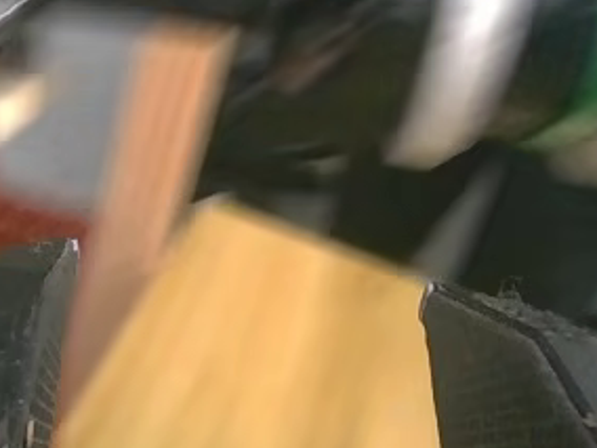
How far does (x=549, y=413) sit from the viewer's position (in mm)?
77

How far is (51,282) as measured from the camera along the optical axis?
0.270 ft

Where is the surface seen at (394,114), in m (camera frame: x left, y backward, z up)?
(-0.018, -0.165, 0.021)

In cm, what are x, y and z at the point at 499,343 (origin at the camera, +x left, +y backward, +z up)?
(-2.1, -8.8, -1.2)

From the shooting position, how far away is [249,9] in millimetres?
146

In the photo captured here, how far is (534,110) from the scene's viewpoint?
0.168 m

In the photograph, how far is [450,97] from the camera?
0.159 m

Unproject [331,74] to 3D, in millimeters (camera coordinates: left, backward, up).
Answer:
(-6, -159, 28)

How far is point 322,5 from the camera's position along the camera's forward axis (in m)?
0.149

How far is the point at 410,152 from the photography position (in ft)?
0.568

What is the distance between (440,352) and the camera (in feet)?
0.344

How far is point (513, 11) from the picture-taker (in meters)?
0.152
